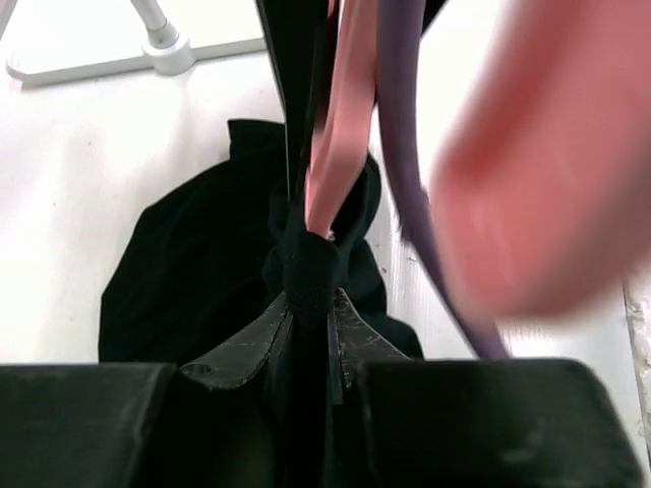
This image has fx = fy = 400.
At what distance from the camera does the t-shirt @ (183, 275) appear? about 33.3 centimetres
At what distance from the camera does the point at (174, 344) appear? about 32.4 centimetres
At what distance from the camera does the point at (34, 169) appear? about 42.8 centimetres
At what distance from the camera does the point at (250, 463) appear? about 7.0 centimetres
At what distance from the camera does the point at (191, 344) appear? about 31.9 centimetres
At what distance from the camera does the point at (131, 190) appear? about 41.0 centimetres
